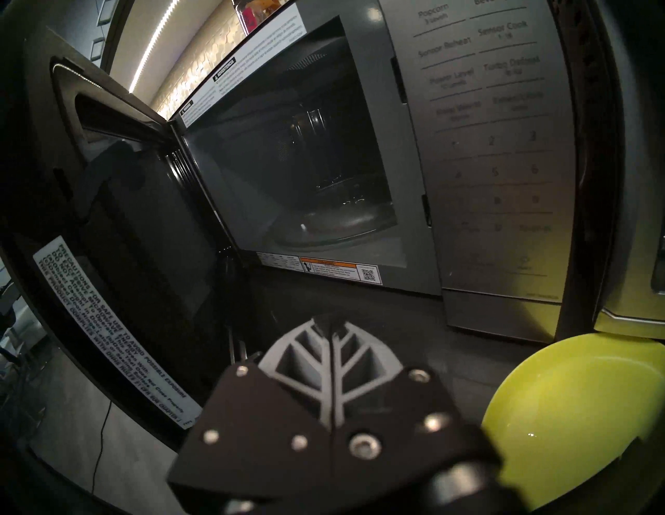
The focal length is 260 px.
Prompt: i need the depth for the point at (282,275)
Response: I'd estimate 17.0 in.

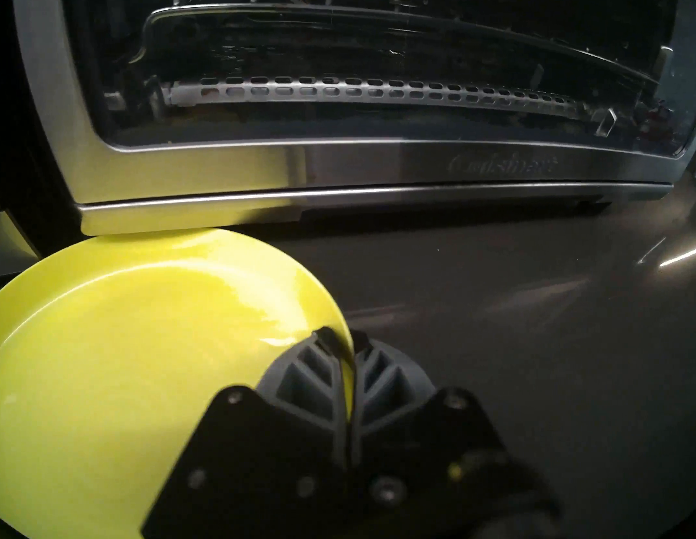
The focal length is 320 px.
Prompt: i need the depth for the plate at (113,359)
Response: I'd estimate 4.9 in.

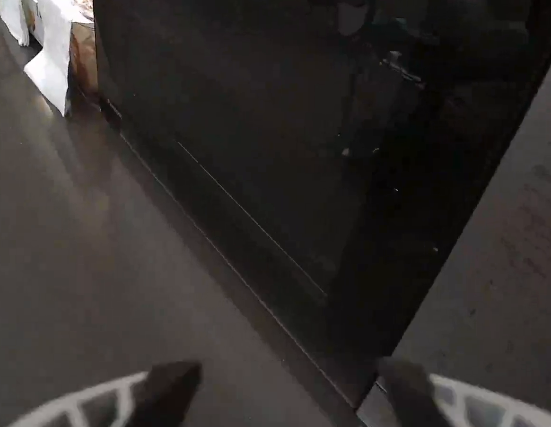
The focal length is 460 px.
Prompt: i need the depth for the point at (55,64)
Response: I'd estimate 21.6 in.

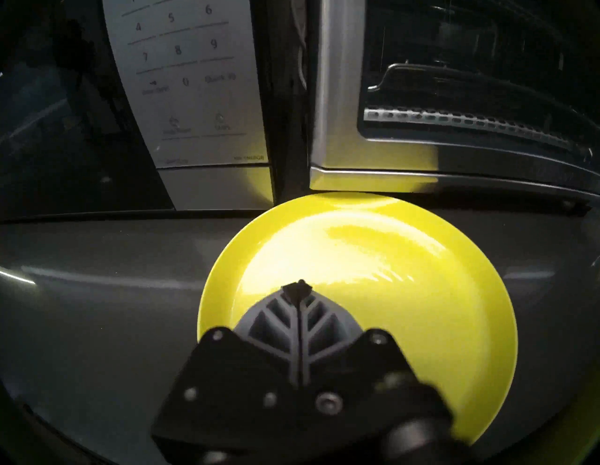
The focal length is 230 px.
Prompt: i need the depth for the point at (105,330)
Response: I'd estimate 5.2 in.

